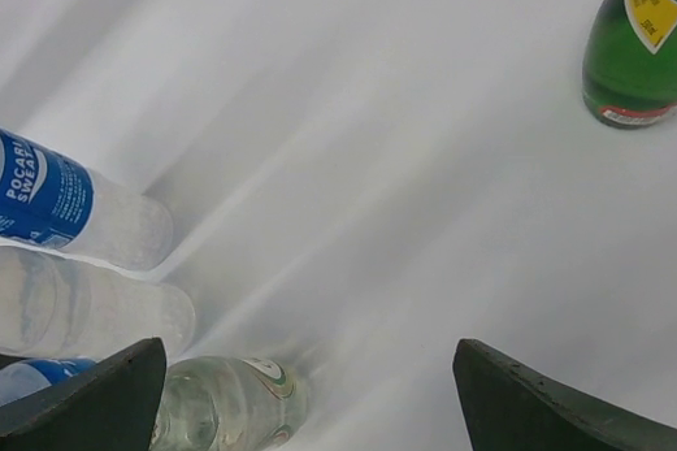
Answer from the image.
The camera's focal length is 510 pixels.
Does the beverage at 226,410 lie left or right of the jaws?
left
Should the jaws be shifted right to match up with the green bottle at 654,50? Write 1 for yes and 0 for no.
1
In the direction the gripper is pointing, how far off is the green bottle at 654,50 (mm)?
163 mm
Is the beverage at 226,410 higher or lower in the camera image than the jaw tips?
lower
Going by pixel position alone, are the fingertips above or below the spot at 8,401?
above
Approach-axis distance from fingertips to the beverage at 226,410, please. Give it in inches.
1.4 in
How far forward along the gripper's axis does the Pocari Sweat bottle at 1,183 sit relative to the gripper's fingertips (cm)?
14.5 cm
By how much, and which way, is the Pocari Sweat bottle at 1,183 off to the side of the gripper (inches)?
left 6.9 in
